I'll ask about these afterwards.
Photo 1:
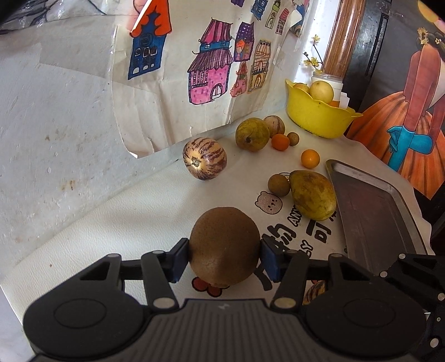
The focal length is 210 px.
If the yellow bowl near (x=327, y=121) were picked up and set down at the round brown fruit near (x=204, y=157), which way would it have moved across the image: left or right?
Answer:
left
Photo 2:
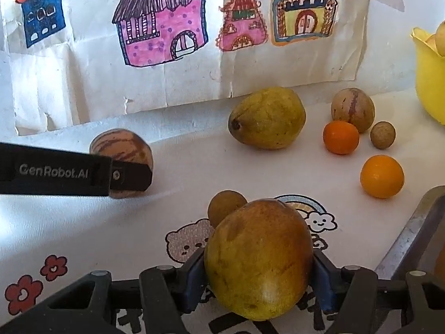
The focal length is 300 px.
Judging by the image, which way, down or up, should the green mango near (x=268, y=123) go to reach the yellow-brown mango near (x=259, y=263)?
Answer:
down
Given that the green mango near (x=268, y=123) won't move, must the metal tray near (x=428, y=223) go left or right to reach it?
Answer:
left
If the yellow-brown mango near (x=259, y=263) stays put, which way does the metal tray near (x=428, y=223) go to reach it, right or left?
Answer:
left
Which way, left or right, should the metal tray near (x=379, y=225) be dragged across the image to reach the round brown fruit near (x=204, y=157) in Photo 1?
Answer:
left
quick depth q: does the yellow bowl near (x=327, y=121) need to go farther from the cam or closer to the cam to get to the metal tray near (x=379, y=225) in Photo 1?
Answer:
closer
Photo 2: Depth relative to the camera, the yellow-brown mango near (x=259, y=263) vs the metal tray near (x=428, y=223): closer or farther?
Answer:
closer
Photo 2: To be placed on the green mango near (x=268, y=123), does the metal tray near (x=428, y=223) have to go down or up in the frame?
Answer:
up
